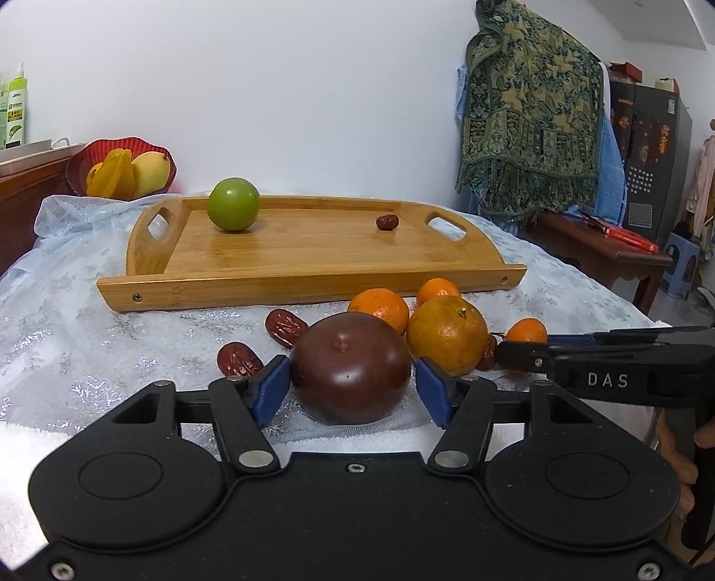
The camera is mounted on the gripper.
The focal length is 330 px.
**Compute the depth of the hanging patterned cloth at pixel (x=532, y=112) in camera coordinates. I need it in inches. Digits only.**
29.3

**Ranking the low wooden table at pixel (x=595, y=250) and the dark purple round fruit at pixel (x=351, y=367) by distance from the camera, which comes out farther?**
low wooden table

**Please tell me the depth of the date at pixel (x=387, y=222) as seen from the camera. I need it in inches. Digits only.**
16.1

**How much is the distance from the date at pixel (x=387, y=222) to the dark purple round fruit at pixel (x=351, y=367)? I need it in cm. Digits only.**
29.7

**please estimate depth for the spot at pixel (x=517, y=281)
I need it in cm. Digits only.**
31.9

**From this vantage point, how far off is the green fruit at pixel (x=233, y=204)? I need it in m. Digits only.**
0.325

